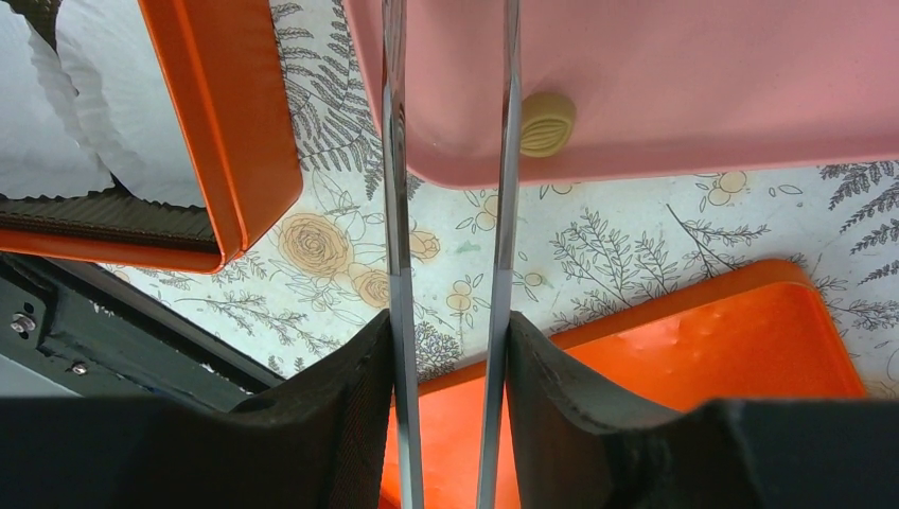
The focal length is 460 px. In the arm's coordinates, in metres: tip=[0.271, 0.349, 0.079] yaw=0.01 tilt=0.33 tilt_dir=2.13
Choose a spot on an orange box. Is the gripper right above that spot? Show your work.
Orange box: at (104, 227)
Going straight down, the gripper lands at: (481, 211)
Offset right in the image: about -0.155 m
Offset up in the image: about 0.003 m
Image right, in the arm's axes = (cos(yaw), sin(yaw)) = (cos(0.01), sin(0.01)) = (1.000, 0.010)
Image up, in the arm's axes = (-sin(yaw), cos(yaw)) = (-0.010, 1.000)
Move = offset right * image right + offset up * image up = -0.155 * (1.000, 0.010) + 0.003 * (-0.010, 1.000) = (-0.155, 0.001) m
New position = tip + move = (0.271, 0.349) + (-0.155, 0.001) = (0.116, 0.350) m
Length of the move = sqrt((-0.155)^2 + 0.001^2) = 0.155 m
Lined up (within 0.02 m)? 0.155 >= 0.02, so no
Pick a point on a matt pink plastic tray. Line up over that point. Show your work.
Matt pink plastic tray: at (709, 84)
Going straight down, the gripper lands at: (481, 211)
Offset right in the image: about 0.080 m
Offset up in the image: about 0.059 m
Image right, in the arm's axes = (cos(yaw), sin(yaw)) = (cos(0.01), sin(0.01)) = (1.000, 0.010)
Image up, in the arm's axes = (-sin(yaw), cos(yaw)) = (-0.010, 1.000)
Move = offset right * image right + offset up * image up = 0.080 * (1.000, 0.010) + 0.059 * (-0.010, 1.000) = (0.079, 0.060) m
New position = tip + move = (0.271, 0.349) + (0.079, 0.060) = (0.350, 0.409) m
Length of the move = sqrt(0.079^2 + 0.060^2) = 0.099 m
Lined up already (within 0.02 m)? 0.099 >= 0.02, so no
